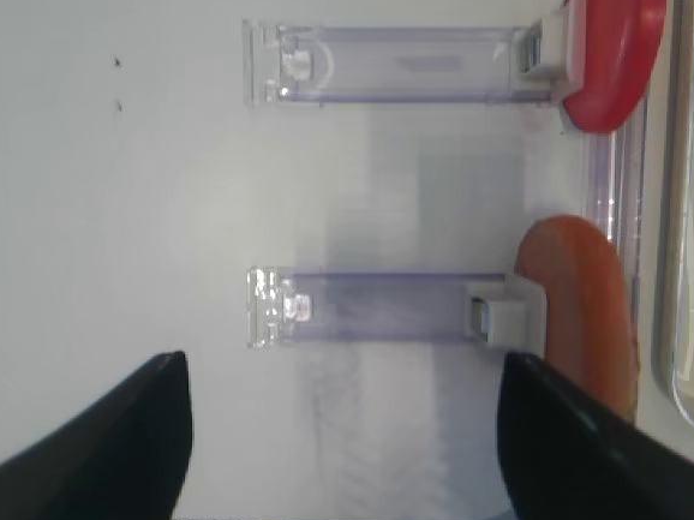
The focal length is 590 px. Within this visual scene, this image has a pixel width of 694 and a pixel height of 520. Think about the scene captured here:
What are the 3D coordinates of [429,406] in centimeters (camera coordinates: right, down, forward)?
(4.2, 7.4, 30.3)

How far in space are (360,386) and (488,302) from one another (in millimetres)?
84

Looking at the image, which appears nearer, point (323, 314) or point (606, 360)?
point (606, 360)

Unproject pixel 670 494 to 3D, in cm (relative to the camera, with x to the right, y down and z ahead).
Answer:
(3.8, 2.7, 7.1)

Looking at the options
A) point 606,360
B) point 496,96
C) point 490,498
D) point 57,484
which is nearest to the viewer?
point 57,484

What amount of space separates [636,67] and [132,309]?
24.6 centimetres

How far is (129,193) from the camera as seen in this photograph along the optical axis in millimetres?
290

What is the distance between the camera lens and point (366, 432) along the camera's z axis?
305mm

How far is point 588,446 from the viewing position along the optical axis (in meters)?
0.08

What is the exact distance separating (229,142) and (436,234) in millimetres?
112

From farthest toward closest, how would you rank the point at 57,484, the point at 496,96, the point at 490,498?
the point at 490,498 > the point at 496,96 > the point at 57,484

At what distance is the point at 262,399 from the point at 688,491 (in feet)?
0.82

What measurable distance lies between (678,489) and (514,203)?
23.0 cm

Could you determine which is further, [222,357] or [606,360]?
[222,357]

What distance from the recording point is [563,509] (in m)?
0.09

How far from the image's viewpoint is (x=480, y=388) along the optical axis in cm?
30.2

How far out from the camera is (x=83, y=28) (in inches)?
11.04

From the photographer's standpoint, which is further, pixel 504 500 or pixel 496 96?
pixel 504 500

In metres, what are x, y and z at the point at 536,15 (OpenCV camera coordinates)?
(0.090, -0.117, 0.279)

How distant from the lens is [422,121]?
28.7cm

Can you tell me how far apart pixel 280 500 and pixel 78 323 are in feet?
0.45

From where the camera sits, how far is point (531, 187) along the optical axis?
0.29 m

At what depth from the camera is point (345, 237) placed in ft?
0.96
